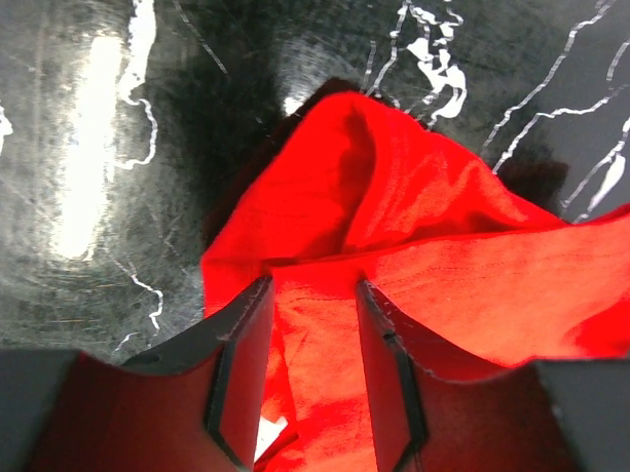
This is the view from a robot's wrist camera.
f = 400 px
Give the 3D distance separating the spot at (x=263, y=358) and the spot at (x=364, y=132).
Answer: around 7.6 cm
between the spot at (x=223, y=329) and the spot at (x=579, y=16) which is further from camera
Answer: the spot at (x=579, y=16)
The spot at (x=265, y=406) is further than the spot at (x=106, y=74) by how much?
Answer: around 5.7 cm
camera to the spot at (x=598, y=163) distance pls
Answer: around 17.4 cm
Tell me how far into the scene the spot at (x=364, y=132) sits, measured from the camera.
Answer: around 12.3 cm
